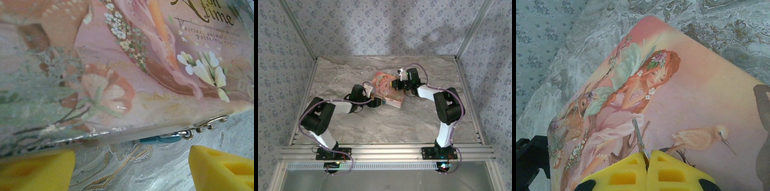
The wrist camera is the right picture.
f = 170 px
estimated depth of the surface at x=715, y=167: 3.3 in
estimated depth of the box lid @ x=712, y=93: 3.9 in
estimated depth of the silver key @ x=638, y=135: 4.3 in
